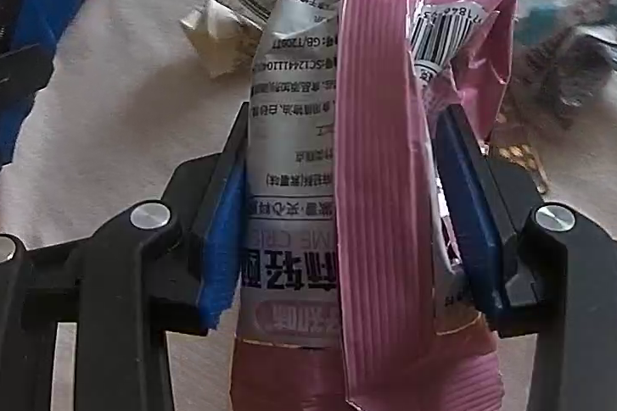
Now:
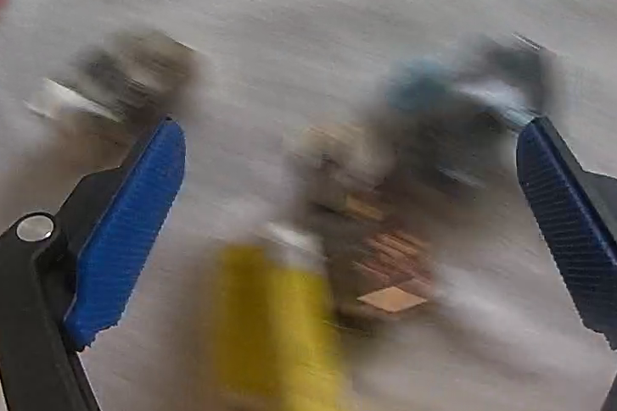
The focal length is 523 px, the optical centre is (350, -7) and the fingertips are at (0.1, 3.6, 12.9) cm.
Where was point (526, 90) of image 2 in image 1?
out of view
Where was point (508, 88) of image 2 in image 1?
[611, 28]
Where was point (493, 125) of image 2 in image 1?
[595, 59]
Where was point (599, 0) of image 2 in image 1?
out of view
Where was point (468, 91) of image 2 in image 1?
[578, 26]
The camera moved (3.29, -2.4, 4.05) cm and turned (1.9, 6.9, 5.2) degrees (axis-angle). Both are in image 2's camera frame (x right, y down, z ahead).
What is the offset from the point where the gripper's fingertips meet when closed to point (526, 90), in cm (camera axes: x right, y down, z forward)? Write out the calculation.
Match in image 1: out of view, so can't triangulate
Depth by eye ~ 20.7 cm
Right of the camera ~ 7.3 cm
Down from the camera ~ 4.1 cm
From the fingertips = (right, down, depth) - fingertips = (7.3, 4.1, 20.7) - (0.1, 3.6, 12.9) = (7.2, 0.5, 7.8) cm
Would closing now pinch that exact spot? no
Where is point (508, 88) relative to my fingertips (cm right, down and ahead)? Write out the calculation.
Match in image 1: (611, 28)
Lens distortion: noticeable, but triangulation still works here
Corrected for the turn = (611, 28) rotated by (-1.9, -6.9, -5.2) degrees = (540, 23)
Parallax in y = 23 - 88 = -65 px
Pixels from centre = 23 - (-7) = 30 px
Depth = (focal length * move down - pixels from centre * move ahead) / parallax = (523 * (-2.4) - 30 * 4.05) / (-65) = (-1255.2 - 121.5) / (-65) = -1376.7 / (-65) = 21.2 cm
Right of the camera ~ 6.7 cm
Down from the camera ~ 4.0 cm
From the fingertips = (right, down, depth) - fingertips = (6.7, 4.0, 21.2) - (0.1, 3.6, 12.9) = (6.6, 0.4, 8.3) cm
Would closing now pinch that exact spot? no
